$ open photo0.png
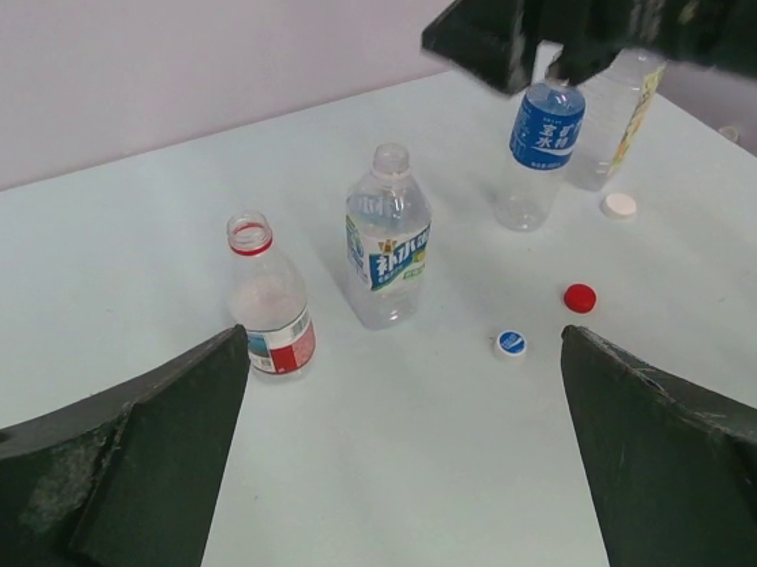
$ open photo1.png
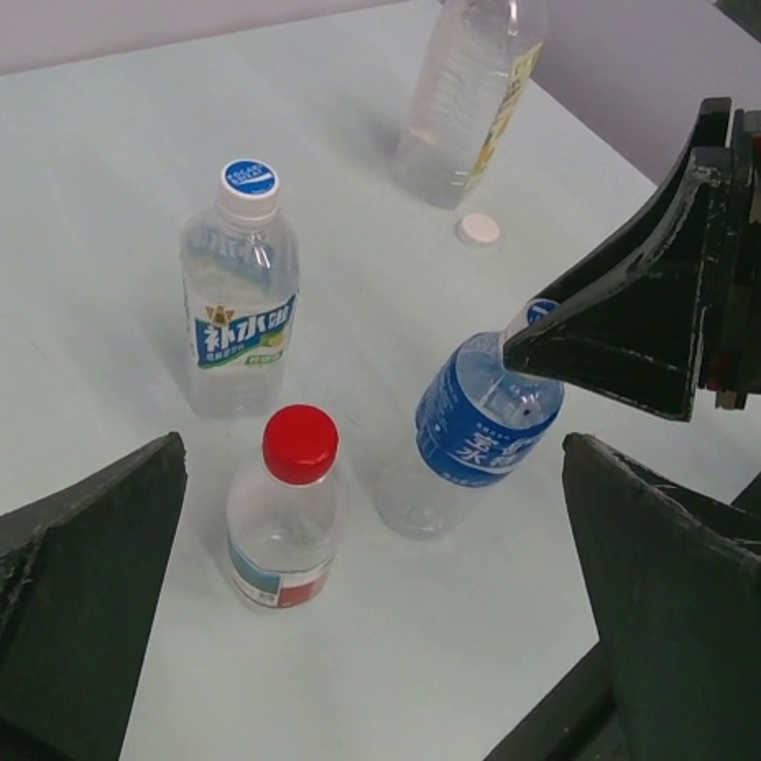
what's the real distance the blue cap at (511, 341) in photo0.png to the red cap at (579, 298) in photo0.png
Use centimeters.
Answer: They're about 10.1 cm apart.
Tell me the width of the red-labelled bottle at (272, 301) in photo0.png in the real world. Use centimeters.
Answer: I'd put it at 6.0 cm.
